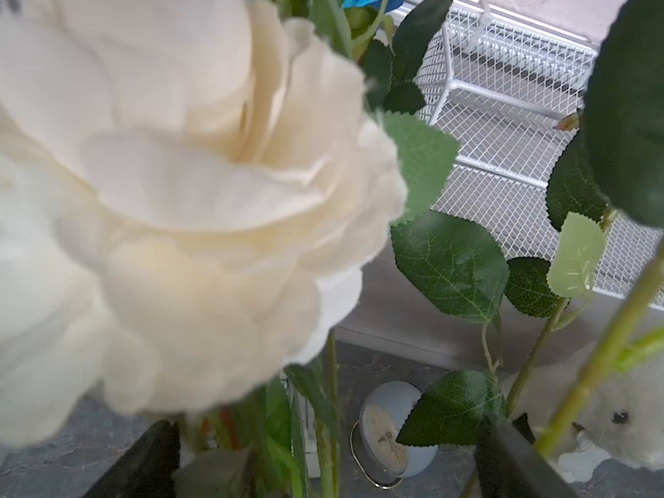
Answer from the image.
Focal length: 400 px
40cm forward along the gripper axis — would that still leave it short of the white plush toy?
Nope
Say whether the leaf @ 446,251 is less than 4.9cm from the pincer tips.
Nope
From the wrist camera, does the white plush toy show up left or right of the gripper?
right
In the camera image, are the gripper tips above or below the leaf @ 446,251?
Below
